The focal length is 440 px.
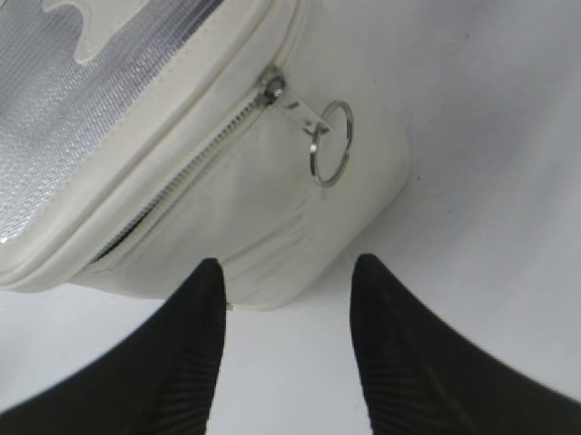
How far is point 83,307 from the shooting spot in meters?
0.288

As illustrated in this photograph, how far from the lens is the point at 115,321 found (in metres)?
0.271

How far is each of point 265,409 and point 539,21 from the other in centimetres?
21.3

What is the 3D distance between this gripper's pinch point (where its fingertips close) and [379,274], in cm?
2.8

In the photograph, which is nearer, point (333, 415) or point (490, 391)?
point (490, 391)

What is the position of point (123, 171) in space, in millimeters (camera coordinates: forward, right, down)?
(104, -39, -7)

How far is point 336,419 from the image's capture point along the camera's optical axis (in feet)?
0.631

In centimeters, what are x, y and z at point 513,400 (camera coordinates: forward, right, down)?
(6.1, 3.0, 2.7)

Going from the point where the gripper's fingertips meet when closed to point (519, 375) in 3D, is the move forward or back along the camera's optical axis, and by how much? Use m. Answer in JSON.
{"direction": "back", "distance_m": 0.053}

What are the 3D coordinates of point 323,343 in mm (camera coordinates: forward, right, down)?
(204, 14, 65)

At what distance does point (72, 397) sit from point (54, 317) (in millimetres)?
272

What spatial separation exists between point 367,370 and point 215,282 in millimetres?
41

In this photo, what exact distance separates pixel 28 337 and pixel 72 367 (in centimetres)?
5.2

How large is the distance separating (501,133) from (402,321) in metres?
0.136

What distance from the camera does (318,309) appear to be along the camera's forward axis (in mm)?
209

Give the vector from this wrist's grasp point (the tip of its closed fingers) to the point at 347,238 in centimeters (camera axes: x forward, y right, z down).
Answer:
(8.1, 2.6, -0.8)

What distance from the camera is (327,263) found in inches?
8.14

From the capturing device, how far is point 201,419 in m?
0.097

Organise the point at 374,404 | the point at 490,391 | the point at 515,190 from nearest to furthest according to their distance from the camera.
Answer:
the point at 490,391 → the point at 374,404 → the point at 515,190

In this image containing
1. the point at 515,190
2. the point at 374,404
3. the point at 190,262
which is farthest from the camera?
the point at 515,190

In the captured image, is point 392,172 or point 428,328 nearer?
point 428,328

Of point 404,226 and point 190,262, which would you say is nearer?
point 190,262

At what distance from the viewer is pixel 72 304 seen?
29.4 cm

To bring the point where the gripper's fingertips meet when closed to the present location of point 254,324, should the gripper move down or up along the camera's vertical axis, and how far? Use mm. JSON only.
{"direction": "down", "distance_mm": 37}

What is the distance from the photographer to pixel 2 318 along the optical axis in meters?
0.326

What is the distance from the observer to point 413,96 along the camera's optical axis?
0.705 ft

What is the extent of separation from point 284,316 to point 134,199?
128 millimetres
